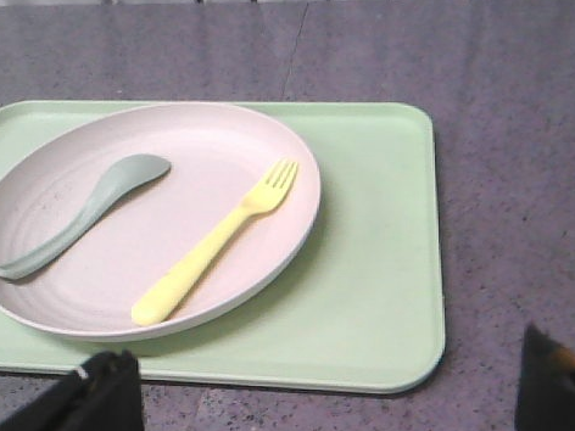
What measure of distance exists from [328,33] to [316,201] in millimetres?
291

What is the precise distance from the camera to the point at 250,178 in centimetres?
43.8

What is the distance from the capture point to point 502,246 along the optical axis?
374 mm

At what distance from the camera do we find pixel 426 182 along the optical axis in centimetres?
41.9

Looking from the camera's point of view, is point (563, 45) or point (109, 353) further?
point (563, 45)

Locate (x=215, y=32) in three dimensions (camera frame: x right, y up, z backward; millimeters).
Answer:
(-75, 189, -630)

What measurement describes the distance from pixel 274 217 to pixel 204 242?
51mm

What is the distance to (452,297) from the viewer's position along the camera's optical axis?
1.140 feet

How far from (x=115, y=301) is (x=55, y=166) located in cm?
13.7

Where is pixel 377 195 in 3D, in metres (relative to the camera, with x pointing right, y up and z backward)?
(0.062, 0.014, -0.416)

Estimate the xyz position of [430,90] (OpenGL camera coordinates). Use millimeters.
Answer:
(123, 107, -511)

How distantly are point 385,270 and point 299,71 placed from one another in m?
0.259

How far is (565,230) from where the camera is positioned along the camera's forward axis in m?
0.378

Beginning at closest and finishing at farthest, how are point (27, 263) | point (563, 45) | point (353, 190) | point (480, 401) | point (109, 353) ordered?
point (109, 353) < point (480, 401) < point (27, 263) < point (353, 190) < point (563, 45)

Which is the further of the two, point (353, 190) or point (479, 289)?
point (353, 190)

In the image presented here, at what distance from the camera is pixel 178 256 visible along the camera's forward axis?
0.388 m

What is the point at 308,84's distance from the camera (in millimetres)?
537

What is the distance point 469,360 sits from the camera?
0.316m

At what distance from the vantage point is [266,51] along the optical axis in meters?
0.589

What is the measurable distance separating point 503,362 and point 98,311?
9.12 inches

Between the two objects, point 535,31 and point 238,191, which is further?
point 535,31

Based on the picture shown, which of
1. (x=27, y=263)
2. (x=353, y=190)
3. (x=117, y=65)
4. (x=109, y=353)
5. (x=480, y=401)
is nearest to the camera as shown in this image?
(x=109, y=353)

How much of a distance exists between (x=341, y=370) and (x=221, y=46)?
39.4cm
